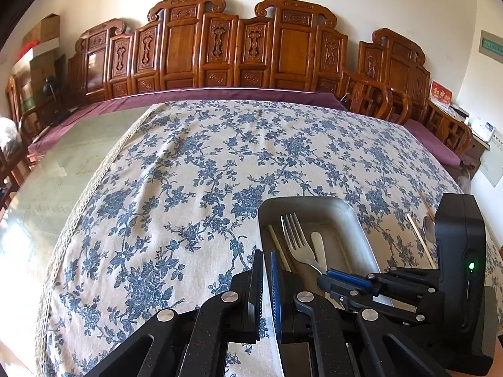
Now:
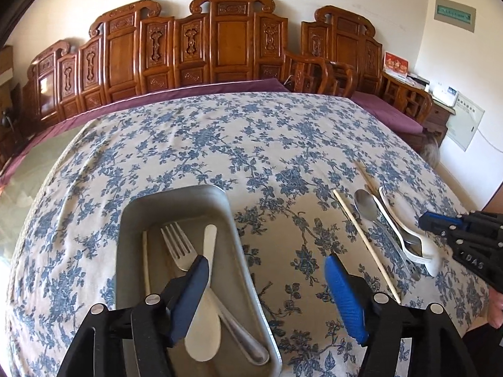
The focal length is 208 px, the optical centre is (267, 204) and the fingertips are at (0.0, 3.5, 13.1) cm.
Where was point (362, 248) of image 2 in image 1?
[427, 263]
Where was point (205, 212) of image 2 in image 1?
[320, 220]
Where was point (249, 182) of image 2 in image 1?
[346, 197]
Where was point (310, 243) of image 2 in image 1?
[396, 255]
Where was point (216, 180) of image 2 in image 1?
[319, 191]
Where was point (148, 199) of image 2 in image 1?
[279, 201]
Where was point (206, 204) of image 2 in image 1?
[324, 213]
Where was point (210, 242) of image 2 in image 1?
[320, 247]
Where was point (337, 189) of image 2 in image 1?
[409, 214]
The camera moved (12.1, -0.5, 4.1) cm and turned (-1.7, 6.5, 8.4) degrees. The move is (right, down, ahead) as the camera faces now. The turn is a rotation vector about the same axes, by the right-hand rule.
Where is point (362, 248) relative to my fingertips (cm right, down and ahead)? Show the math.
Same point in image 1: (427, 263)
Lens distortion: too large to triangulate
Estimated depth ≈ 25.0 cm
Right of the camera ≈ 12.5 cm
Down from the camera ≈ 5.7 cm
From the fingertips = (right, down, depth) − fingertips = (12.5, 5.7, 25.0) − (0.0, 3.5, 13.1) = (12.5, 2.2, 11.9) cm
Is that point where the fingertips would close? no
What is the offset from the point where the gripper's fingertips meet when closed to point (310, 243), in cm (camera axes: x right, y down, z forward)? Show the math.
Same point in image 1: (396, 255)
Lens distortion: too large to triangulate
Estimated depth ≈ 24.8 cm
Right of the camera ≈ 5.3 cm
Down from the camera ≈ 4.8 cm
From the fingertips = (right, down, depth) − fingertips = (5.3, 4.8, 24.8) − (0.0, 3.5, 13.1) = (5.3, 1.3, 11.7) cm
Is that point where the fingertips would close? no
